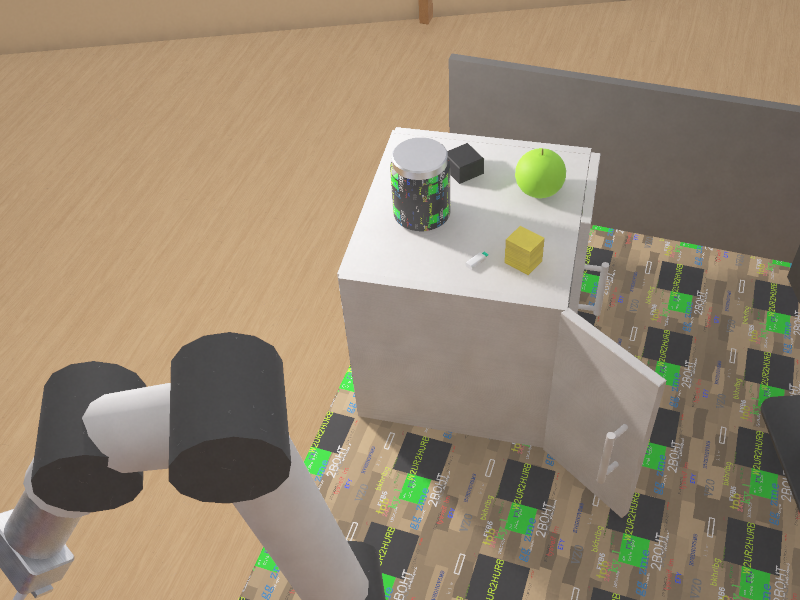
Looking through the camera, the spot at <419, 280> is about 1.17 m away.
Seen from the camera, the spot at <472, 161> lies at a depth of 1.28 m.
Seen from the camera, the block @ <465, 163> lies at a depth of 1.28 m.
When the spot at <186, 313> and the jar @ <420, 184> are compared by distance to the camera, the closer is the jar @ <420, 184>.
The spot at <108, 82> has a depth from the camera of 3.52 m.
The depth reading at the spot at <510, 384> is 1.26 m.
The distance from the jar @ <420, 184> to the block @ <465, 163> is 0.14 m.
